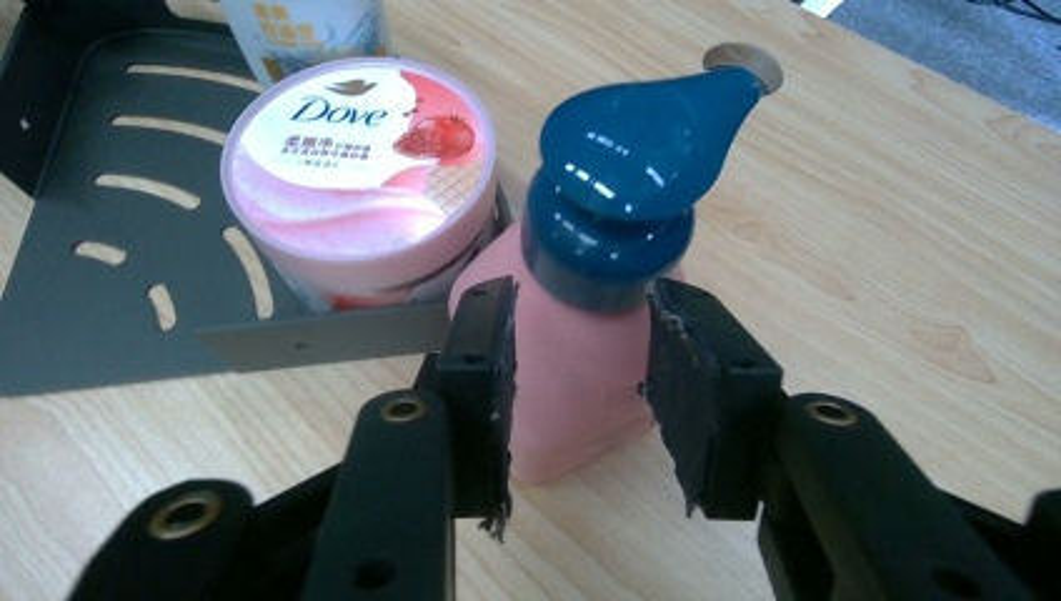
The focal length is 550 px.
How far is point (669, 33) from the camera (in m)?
0.347
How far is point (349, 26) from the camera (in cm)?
20.5
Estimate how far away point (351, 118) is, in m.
0.200
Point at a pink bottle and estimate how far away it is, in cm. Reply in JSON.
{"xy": [634, 136], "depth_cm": 10.3}
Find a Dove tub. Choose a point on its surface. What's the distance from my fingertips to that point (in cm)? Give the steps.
Where the fingertips would meet: pixel (572, 331), depth ≈ 11.2 cm
Dove tub: pixel (359, 184), depth ≈ 18.5 cm
Forward = object depth − fingertip depth = 18.5 − 11.2 = 7.3 cm
Right of the fingertips ≈ -6.7 cm
Down from the fingertips ≈ -4.6 cm
Straight-line distance = √(forward² + right² + down²) = √(7.3² + (-6.7)² + (-4.6)²) = 10.9 cm
